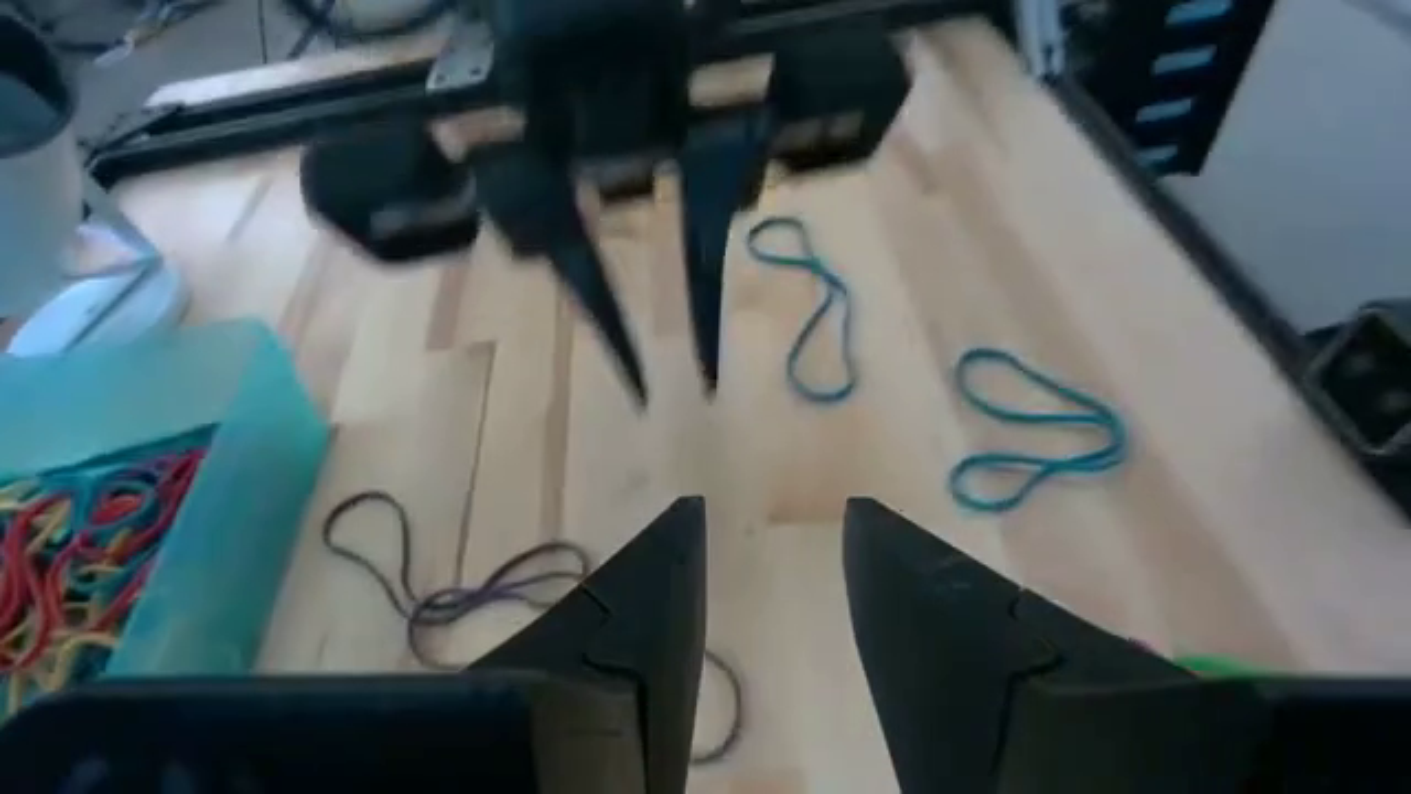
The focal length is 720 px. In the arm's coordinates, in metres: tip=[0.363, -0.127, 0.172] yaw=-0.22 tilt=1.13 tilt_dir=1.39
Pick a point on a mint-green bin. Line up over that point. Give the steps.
Mint-green bin: pixel (95, 400)
Where the gripper would land: below the picture
Error right in the picture ~ -0.333 m
Error up in the picture ~ 0.189 m
Picture right, in the arm's axes = (cos(yaw), sin(yaw)) = (cos(-0.22), sin(-0.22)) = (0.976, -0.218)
Picture up, in the arm's axes = (-sin(yaw), cos(yaw)) = (0.218, 0.976)
Move = error right * picture right + error up * picture up = -0.333 * (0.976, -0.218) + 0.189 * (0.218, 0.976) = (-0.284, 0.257) m
New position = tip + move = (0.363, -0.127) + (-0.284, 0.257) = (0.079, 0.130) m
Length of the move = sqrt((-0.284)**2 + 0.257**2) = 0.383 m
Lined up to begin with (within 0.02 m)? 0.383 >= 0.02, so no
